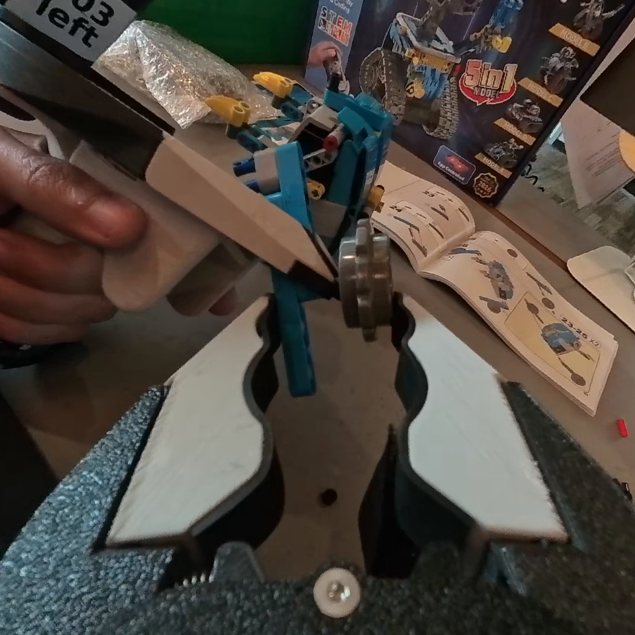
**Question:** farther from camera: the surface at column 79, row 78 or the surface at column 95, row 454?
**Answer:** surface at column 79, row 78

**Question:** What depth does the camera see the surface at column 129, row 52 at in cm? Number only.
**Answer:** 38.8

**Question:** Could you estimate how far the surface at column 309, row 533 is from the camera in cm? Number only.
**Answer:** 18.9

